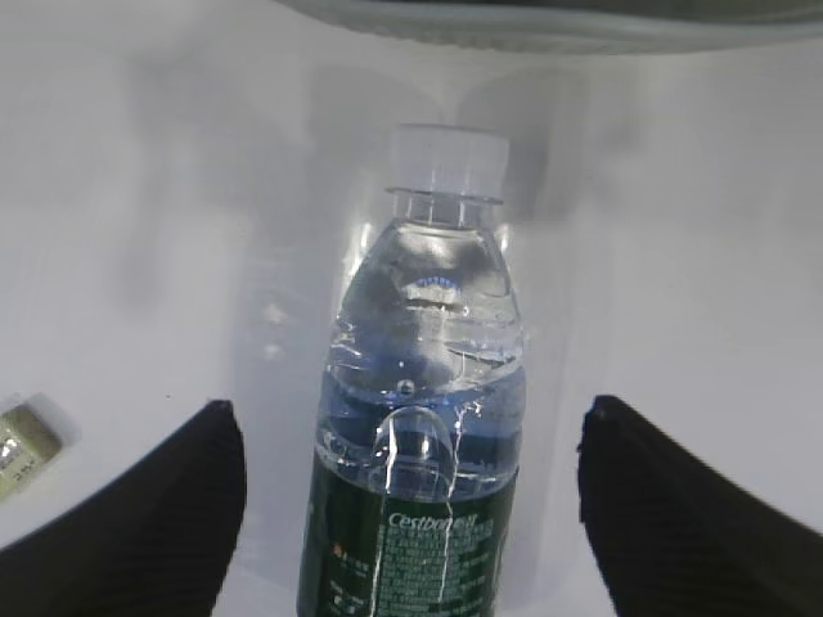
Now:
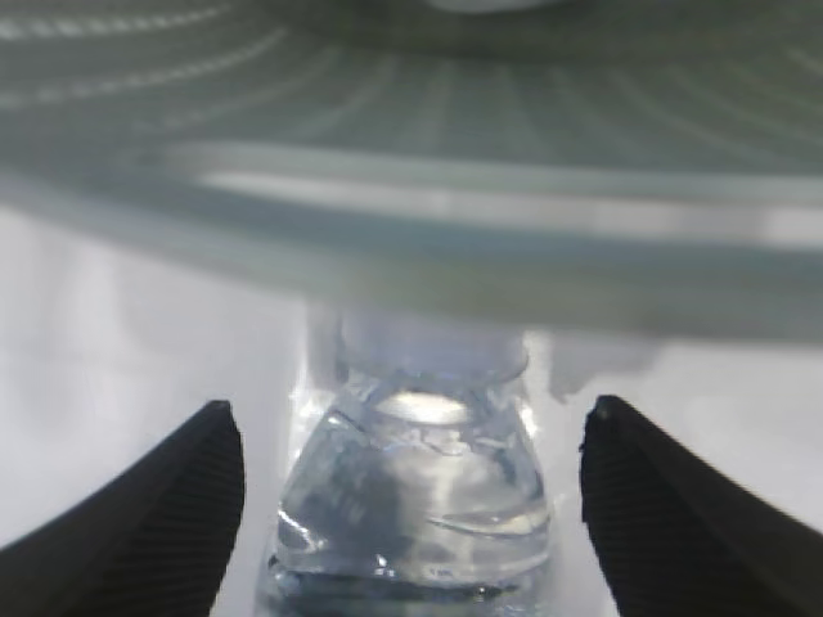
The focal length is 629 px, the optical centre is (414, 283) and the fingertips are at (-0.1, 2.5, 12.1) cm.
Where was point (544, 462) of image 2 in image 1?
[513, 282]
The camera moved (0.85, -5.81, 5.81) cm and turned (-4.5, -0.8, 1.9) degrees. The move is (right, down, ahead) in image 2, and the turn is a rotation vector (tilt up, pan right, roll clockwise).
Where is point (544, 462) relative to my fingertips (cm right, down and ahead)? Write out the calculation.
Same point in image 1: (513, 282)
Lens distortion: small
Without the rotation = (513, 282) rotated by (4.5, 0.8, -1.9) degrees = (521, 229)
Shift in y = 229 − 462 = -233 px
Pixels from centre = 229 − 283 = -54 px
Depth = (focal length × move down − pixels from centre × move ahead) / shift = (629 × (-5.81) − (-54) × 5.81) / (-233) = (-3654.49 − (-313.74)) / (-233) = -3340.75 / (-233) = 14.3 cm
Right of the camera = (x − centre x) × depth / focal length = (544 − 414) × 14.3 / 629 = 3.0 cm
Down from the camera = (y − centre y) × depth / focal length = (462 − 283) × 14.3 / 629 = 4.1 cm
Offset = (right, down, depth) − fingertips = (3.0, 4.1, 14.3) − (-0.1, 2.5, 12.1) = (3.1, 1.6, 2.2) cm
Between the fingers? no
